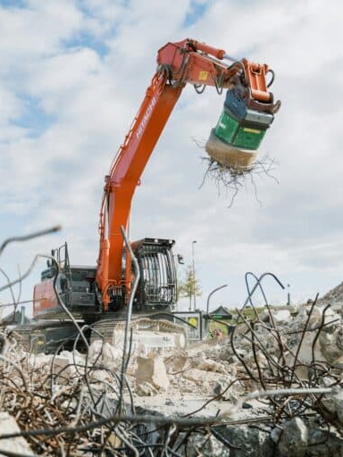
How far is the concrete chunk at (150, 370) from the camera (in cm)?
452.3
